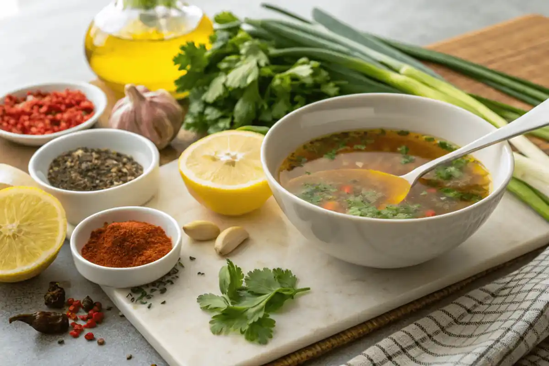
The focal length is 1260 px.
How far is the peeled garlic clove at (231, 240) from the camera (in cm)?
82.0
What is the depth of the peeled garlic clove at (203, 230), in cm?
82.9
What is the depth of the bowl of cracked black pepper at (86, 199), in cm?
88.2
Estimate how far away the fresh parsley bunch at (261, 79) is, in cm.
94.5
